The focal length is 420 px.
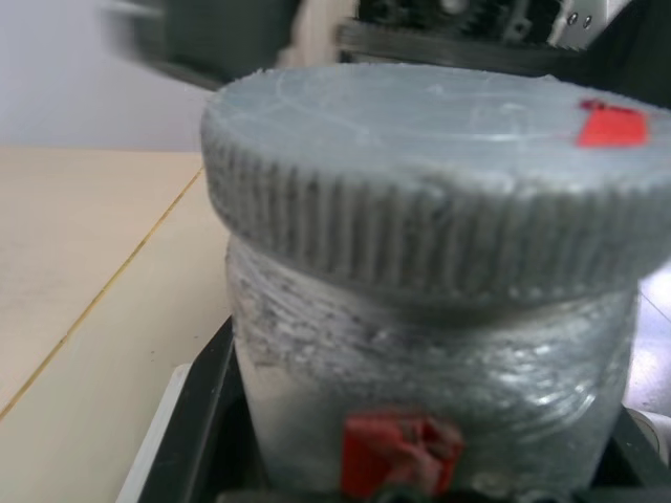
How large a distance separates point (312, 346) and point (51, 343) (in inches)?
11.92

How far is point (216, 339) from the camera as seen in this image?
0.073m

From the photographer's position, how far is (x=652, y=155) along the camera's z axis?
5.3cm

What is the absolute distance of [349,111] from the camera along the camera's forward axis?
0.218 ft

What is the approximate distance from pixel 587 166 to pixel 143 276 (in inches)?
14.18

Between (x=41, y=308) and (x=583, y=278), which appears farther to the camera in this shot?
(x=41, y=308)

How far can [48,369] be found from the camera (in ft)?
0.877

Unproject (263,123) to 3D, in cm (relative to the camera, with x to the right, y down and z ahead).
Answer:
(-1.1, -1.9, 6.1)

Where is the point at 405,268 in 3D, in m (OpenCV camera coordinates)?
(0.009, 0.002, 0.052)

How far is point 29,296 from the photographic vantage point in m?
0.326

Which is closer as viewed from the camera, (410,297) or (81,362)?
(410,297)

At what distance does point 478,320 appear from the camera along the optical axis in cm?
5.4

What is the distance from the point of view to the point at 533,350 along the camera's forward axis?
2.26 inches

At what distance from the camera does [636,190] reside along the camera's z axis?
4.7 centimetres

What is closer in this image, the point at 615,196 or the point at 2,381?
the point at 615,196

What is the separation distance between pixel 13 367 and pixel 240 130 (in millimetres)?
304

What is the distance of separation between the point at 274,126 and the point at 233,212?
0.014m

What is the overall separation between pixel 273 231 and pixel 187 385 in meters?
0.028

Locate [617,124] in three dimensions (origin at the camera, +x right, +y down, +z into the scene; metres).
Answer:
(0.043, -0.020, 0.063)

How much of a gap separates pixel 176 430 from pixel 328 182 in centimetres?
4.1

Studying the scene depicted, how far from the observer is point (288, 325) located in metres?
0.061
